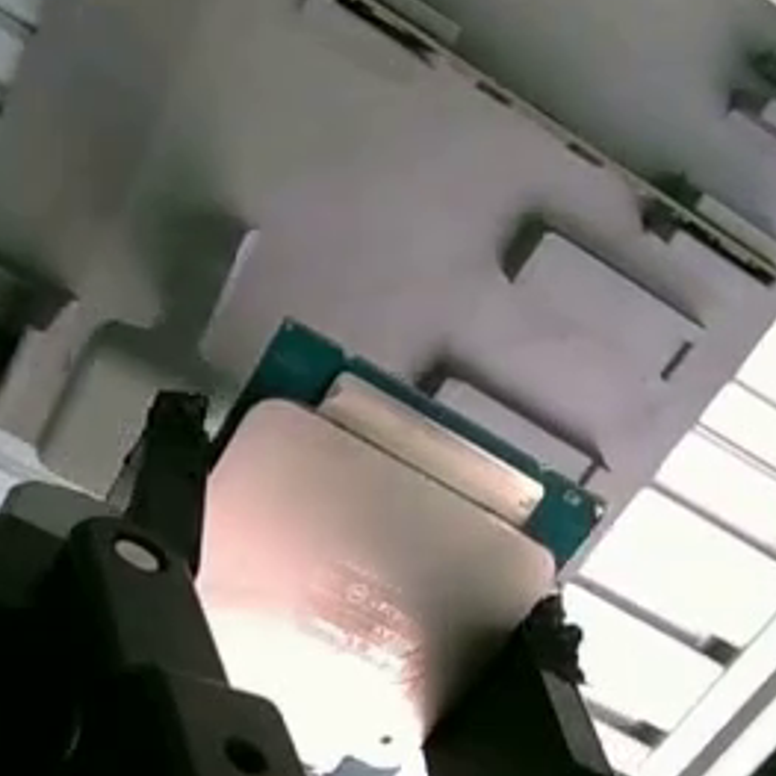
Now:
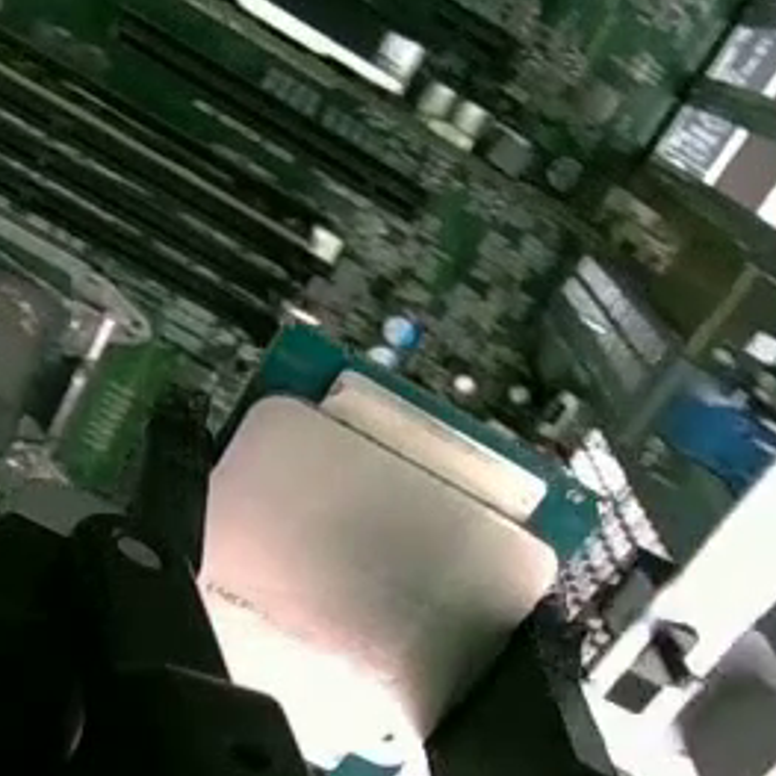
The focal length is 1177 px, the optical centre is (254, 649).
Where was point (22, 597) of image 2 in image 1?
on the gripper
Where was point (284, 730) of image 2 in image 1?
on the gripper
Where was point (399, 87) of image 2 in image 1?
out of view
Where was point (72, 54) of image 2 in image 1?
out of view
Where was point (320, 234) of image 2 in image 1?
out of view
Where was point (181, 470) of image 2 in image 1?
on the gripper
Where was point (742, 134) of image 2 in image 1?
out of view
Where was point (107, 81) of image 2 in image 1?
out of view
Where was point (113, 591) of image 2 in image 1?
on the gripper
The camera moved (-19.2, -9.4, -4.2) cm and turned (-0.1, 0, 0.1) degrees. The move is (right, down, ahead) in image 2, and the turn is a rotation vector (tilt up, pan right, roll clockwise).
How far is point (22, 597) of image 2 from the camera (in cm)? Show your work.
Same point in image 1: it moves with the camera, so can't triangulate
Estimated depth ~ 10.6 cm
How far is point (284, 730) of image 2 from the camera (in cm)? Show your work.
Same point in image 1: it moves with the camera, so can't triangulate
Estimated depth ~ 9.1 cm
